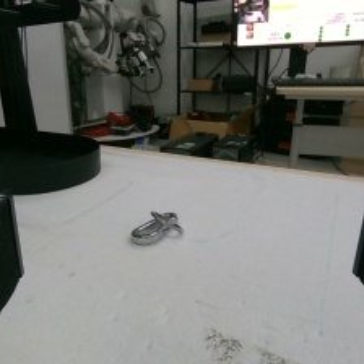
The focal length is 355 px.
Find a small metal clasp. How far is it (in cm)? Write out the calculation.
Position in the image: (156, 228)
Edges: (131, 235), (177, 220)
Apparent size = sqrt((177 - 131)^2 + (235 - 220)^2) = 48 px
Real size: about 4.0 cm
Depth = focal length * real size / apparent size = 355 * 4.0 / 48 = 29.6 cm
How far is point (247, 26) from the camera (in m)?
1.586
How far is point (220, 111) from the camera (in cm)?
326.7
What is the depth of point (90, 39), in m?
2.970
